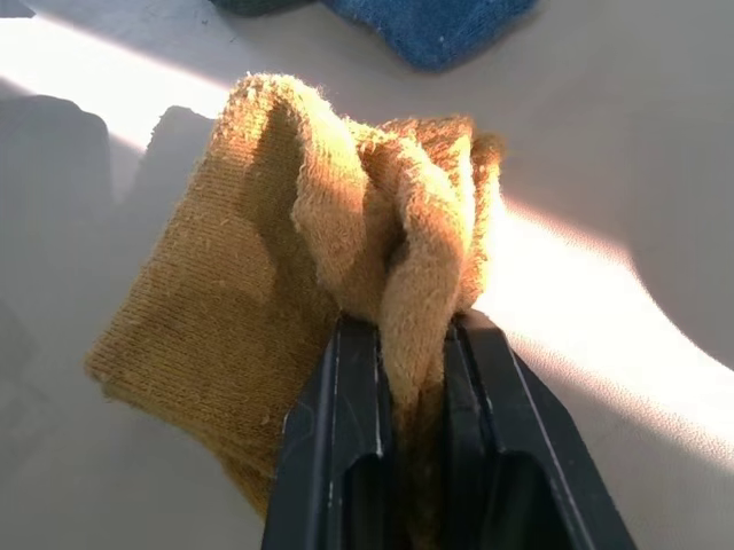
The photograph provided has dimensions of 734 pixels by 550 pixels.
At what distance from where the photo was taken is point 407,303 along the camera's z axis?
0.222 feet

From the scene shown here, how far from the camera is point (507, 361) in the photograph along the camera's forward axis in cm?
6.6

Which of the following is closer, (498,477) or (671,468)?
(498,477)

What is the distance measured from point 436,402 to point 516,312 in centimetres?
4.4

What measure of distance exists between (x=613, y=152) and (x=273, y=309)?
0.088 metres

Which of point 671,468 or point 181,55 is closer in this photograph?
point 671,468

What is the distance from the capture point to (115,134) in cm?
15.7

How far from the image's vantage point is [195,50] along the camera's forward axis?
162 mm

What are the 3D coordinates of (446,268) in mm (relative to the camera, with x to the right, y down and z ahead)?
(13, -1, 69)

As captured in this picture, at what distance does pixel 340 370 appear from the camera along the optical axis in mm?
65

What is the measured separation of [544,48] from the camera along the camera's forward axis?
12.2 cm

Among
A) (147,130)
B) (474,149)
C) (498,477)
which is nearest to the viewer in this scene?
(498,477)

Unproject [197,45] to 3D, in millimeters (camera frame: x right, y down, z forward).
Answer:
(-60, -84, 163)

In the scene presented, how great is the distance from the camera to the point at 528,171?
4.37 inches

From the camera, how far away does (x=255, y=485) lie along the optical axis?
8.5 cm

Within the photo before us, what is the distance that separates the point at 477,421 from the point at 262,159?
6.5cm

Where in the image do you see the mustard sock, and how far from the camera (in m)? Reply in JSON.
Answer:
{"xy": [345, 264], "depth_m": 0.078}

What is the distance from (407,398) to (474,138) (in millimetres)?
77
